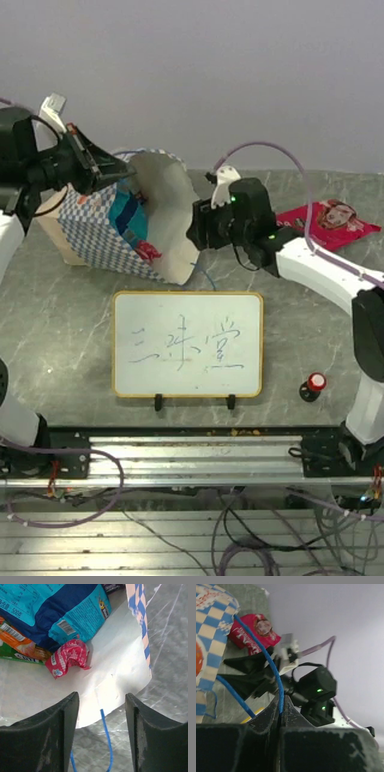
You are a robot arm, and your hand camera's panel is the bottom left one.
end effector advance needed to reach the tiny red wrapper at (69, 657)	0.118m
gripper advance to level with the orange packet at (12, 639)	0.130m
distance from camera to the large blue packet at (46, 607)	0.248m
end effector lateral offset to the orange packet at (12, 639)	left: 0.157m
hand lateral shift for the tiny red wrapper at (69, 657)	left: 0.066m
